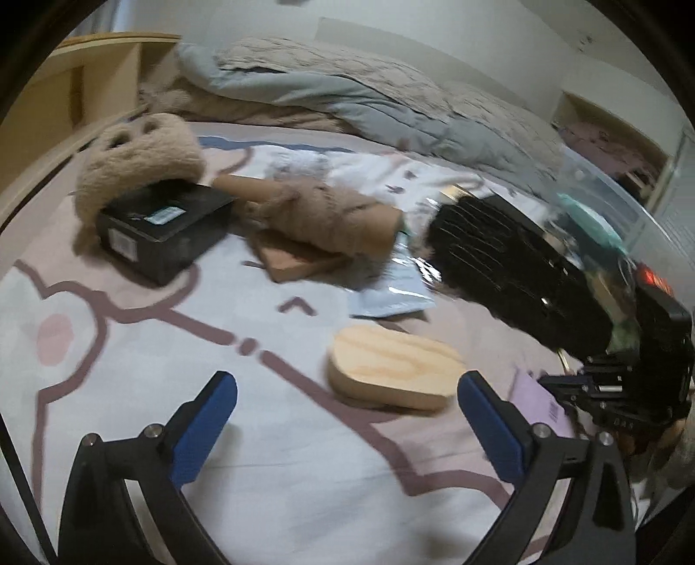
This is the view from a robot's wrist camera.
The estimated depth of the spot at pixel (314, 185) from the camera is twenty-one centimetres.
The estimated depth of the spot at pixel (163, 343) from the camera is fourteen centimetres.
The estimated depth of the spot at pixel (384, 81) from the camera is fifty-four centimetres.
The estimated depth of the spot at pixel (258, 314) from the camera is eighteen centimetres.
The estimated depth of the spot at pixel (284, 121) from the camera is fifty-six centimetres.
